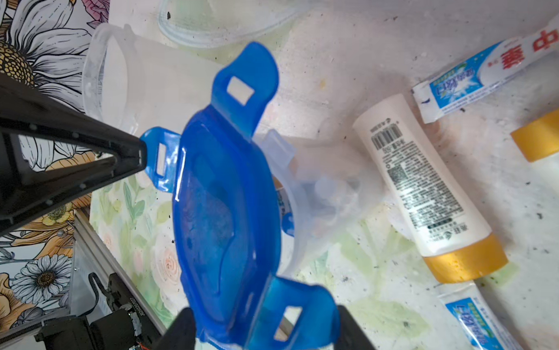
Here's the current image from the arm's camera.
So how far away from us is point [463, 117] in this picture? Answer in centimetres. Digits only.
19.1
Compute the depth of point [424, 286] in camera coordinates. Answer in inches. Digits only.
8.5
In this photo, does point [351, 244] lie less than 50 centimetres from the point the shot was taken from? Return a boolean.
True
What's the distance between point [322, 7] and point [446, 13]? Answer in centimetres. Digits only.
9.7
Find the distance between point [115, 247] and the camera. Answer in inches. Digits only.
20.0
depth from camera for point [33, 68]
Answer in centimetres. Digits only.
45.5
